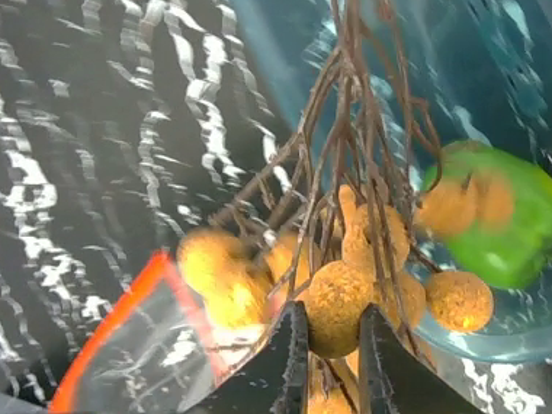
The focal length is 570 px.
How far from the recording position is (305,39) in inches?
16.83

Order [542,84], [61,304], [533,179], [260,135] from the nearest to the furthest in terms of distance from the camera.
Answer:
[533,179]
[542,84]
[260,135]
[61,304]

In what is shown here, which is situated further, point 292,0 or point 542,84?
point 292,0

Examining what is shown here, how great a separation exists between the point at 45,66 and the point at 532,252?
17.47 inches

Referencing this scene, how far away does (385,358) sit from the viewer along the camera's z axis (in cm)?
10.2

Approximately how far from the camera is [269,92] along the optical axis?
0.444m

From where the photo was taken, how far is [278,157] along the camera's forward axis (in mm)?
431

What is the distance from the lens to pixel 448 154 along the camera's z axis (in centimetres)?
34.4

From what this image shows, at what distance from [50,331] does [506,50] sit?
473mm

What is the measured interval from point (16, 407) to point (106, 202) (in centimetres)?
22.1

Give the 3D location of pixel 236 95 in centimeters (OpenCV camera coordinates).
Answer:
(-3.0, -8.7, 45.6)

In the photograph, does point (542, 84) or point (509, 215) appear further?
point (542, 84)

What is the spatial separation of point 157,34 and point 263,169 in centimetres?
14.4

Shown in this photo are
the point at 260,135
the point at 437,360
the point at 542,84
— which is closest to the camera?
the point at 542,84

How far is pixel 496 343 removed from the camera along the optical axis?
12.10 inches

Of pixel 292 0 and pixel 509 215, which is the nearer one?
pixel 509 215

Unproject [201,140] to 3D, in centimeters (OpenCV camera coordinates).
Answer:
(-5.9, -5.3, 47.4)

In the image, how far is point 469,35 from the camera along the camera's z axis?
0.375 metres

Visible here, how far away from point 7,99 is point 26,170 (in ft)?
0.221

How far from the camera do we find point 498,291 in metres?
0.377

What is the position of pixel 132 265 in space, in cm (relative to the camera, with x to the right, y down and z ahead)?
(-12.4, 5.2, 51.5)

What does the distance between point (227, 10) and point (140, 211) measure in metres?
0.181

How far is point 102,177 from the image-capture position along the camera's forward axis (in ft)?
1.707
